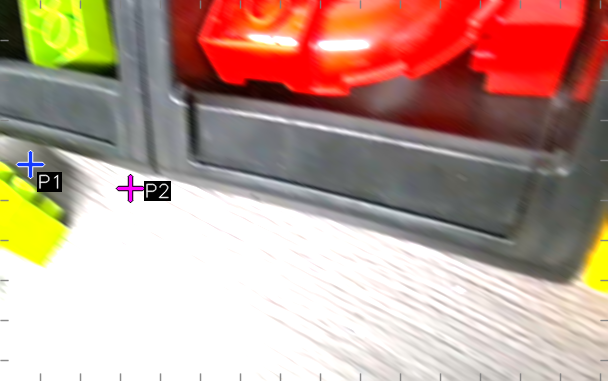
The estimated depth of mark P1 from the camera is 221 mm.
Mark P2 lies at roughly 205 mm from the camera.
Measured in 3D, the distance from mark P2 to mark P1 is 56 mm.
